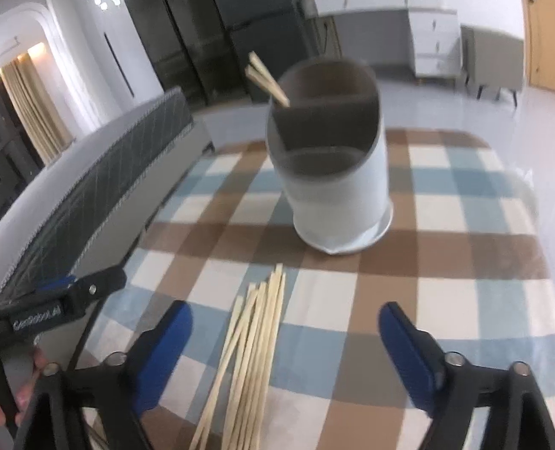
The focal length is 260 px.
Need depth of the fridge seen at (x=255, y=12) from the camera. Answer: Estimated at 126.7 centimeters.
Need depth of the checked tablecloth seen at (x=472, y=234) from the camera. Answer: Estimated at 23.7 centimeters.
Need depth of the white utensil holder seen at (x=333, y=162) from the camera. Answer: Estimated at 21.6 centimeters.
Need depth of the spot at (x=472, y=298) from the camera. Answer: Estimated at 19.1 centimeters.
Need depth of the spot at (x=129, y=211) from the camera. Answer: Estimated at 81.1 centimeters.
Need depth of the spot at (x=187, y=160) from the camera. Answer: Estimated at 108.0 centimeters.
